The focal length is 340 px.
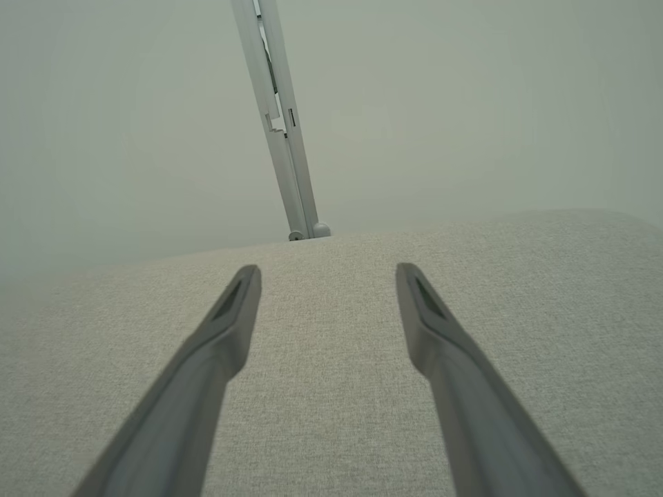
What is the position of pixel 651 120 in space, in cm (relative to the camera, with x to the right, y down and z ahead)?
(61.2, -24.5, 65.0)

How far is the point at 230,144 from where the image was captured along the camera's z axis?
2.319 ft

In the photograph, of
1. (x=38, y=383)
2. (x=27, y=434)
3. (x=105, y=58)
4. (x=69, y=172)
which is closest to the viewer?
(x=27, y=434)

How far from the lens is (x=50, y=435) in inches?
10.06

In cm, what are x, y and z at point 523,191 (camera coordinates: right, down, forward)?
(41.0, -12.1, 73.8)

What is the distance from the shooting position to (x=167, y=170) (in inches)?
29.19

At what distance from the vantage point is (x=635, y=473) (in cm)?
18.8

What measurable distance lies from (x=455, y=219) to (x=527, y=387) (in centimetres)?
57.8

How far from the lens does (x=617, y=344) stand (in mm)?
260

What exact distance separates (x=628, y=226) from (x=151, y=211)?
875 millimetres

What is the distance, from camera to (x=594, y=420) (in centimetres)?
21.5

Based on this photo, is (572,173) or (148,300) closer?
(148,300)

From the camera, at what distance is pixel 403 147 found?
0.706 m

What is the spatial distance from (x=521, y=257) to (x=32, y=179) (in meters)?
1.019

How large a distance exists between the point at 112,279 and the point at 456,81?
0.672 m

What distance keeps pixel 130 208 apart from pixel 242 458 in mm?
749

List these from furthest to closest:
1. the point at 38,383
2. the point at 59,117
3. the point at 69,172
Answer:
the point at 69,172
the point at 59,117
the point at 38,383

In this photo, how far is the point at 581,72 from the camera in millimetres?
618

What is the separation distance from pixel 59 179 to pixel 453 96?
892mm

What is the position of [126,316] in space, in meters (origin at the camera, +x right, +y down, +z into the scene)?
(-0.234, 0.078, 0.376)

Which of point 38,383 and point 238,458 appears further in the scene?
point 38,383

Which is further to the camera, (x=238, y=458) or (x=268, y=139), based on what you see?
(x=268, y=139)

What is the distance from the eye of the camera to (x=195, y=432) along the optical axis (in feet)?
0.203
